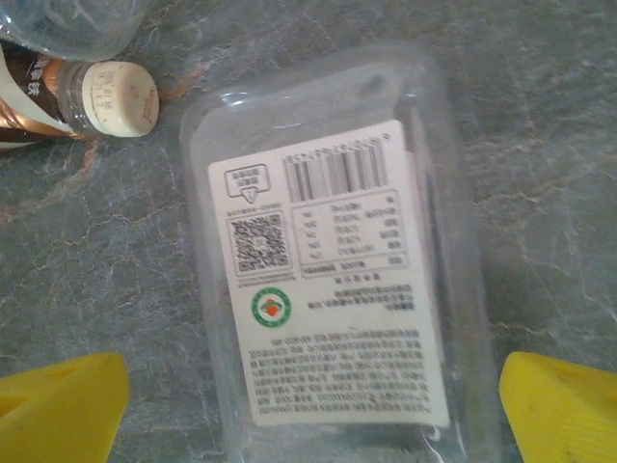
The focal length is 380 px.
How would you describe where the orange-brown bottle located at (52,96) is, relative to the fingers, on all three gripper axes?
Roughly 4.3 inches to the left, 2.1 inches up and 3.8 inches forward.
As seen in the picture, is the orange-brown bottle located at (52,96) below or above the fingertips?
In the picture, the orange-brown bottle located at (52,96) is above the fingertips.
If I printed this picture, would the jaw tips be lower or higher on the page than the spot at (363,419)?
The jaw tips are higher in the picture.
